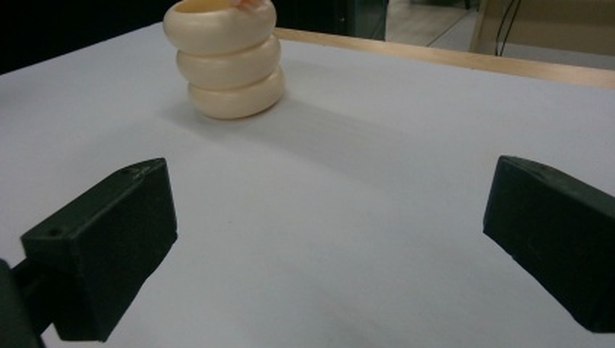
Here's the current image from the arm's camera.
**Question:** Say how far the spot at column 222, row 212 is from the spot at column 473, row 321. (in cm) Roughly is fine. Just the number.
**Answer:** 16

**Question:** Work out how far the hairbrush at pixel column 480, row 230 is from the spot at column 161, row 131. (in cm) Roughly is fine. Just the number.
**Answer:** No hairbrush in this image.

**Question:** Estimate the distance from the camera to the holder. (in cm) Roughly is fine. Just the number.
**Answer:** 28

